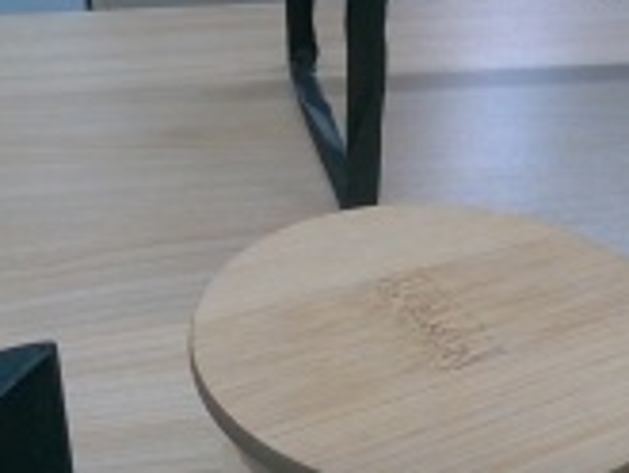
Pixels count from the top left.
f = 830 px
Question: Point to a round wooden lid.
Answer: (444, 356)

